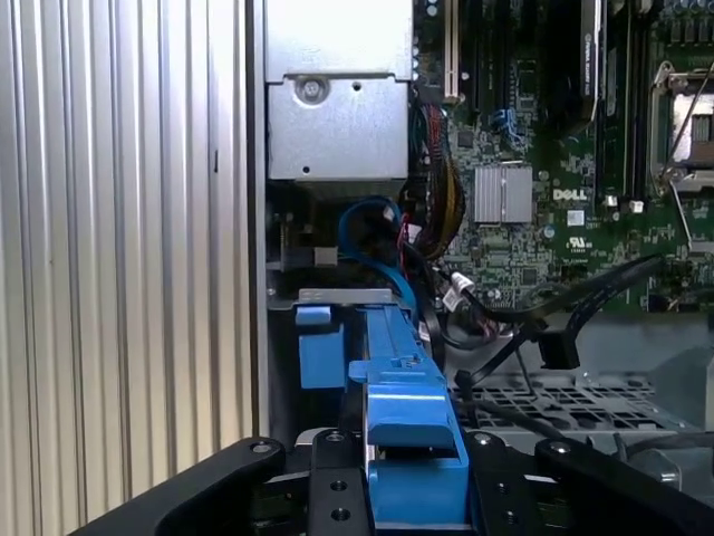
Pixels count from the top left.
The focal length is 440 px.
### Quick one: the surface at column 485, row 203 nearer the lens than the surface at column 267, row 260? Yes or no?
No

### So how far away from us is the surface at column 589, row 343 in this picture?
359 mm

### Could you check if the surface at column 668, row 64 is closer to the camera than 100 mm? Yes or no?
No

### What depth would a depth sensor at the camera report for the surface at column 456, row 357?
356 mm

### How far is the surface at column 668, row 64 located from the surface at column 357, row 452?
384 mm

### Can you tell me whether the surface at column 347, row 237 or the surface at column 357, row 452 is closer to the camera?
The surface at column 357, row 452

